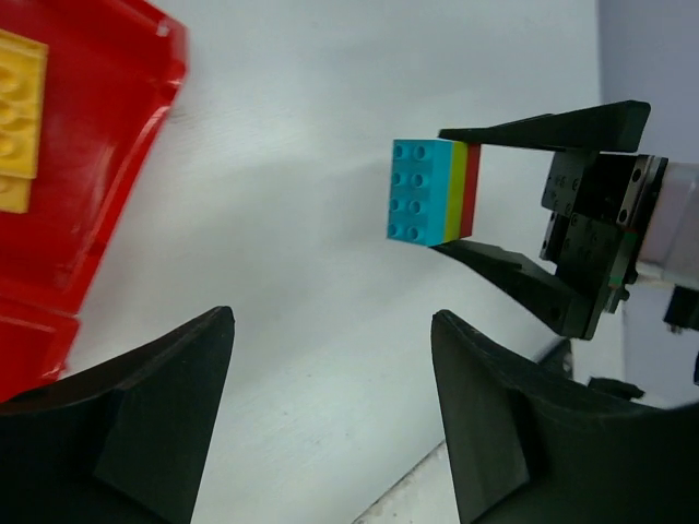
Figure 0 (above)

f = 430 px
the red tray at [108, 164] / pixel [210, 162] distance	6.8cm
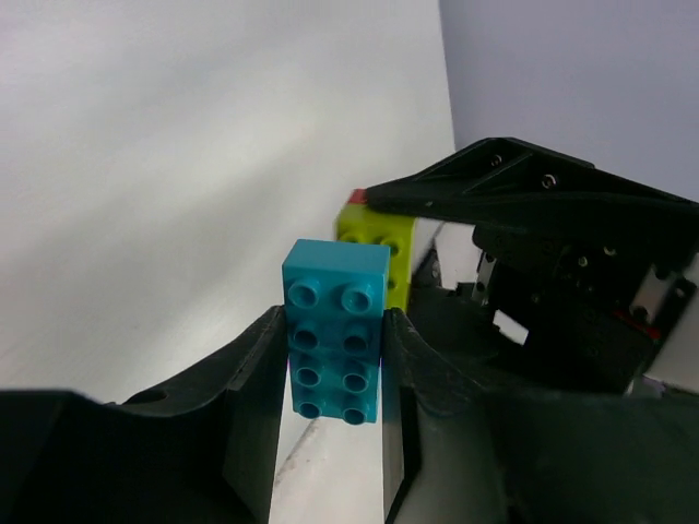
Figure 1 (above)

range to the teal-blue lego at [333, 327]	14.2cm
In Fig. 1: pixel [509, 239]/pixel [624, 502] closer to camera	pixel [624, 502]
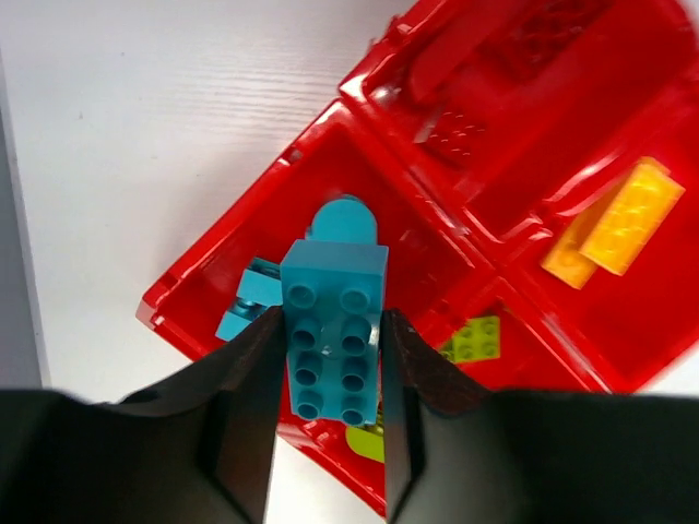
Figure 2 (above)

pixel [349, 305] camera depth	13.4cm
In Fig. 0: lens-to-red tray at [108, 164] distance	27.1cm
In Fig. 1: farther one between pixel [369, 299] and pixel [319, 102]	pixel [319, 102]
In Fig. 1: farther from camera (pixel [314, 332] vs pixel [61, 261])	pixel [61, 261]
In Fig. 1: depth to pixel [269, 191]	38.8cm
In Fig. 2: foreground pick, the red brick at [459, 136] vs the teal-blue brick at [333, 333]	the teal-blue brick
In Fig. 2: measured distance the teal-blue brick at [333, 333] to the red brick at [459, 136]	18.6cm
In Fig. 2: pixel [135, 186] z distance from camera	27.7cm
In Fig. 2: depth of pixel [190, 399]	7.2cm
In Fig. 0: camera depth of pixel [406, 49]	40.4cm
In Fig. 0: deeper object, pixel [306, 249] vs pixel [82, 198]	pixel [306, 249]
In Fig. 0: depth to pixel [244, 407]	36.1cm
